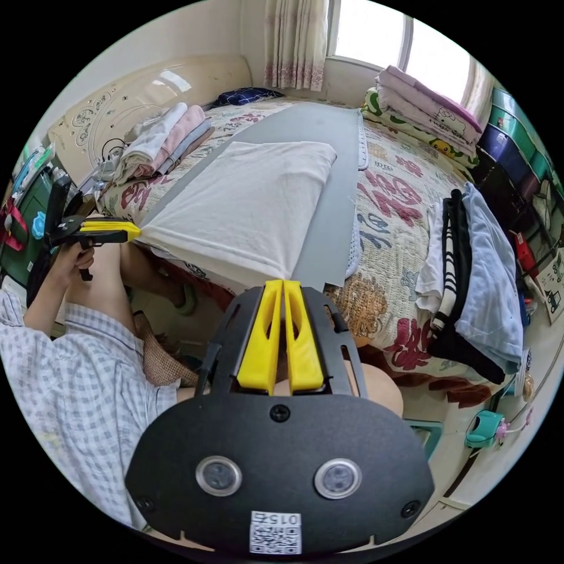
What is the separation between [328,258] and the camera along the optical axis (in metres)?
0.294

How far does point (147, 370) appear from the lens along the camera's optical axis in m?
0.364

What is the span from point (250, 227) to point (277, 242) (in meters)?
0.060

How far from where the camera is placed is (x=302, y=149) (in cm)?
34.4

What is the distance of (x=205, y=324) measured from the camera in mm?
796

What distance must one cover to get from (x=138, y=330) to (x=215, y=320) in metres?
0.391

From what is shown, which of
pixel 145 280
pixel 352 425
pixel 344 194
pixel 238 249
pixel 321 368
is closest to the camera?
pixel 352 425

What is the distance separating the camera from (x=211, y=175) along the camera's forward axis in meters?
0.362

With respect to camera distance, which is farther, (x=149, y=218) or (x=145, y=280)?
(x=145, y=280)

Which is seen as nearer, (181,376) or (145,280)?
(181,376)

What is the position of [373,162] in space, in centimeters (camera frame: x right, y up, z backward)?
(36.9, 49.0, -48.0)

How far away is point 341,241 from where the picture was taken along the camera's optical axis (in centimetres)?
30.9

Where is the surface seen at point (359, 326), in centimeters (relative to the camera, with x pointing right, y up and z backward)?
(15.8, -7.7, -29.8)

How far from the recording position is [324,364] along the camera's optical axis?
6.5 centimetres

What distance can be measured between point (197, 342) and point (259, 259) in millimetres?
712

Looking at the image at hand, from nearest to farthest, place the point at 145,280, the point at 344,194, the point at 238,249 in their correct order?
the point at 238,249, the point at 344,194, the point at 145,280

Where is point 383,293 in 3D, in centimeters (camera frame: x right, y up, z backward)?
(21.4, -1.2, -30.1)

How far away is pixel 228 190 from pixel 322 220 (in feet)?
0.721

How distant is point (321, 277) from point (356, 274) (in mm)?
88

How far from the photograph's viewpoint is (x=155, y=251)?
0.328 m

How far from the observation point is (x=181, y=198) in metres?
0.345

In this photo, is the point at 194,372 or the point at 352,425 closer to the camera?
the point at 352,425

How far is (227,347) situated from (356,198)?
0.478 meters
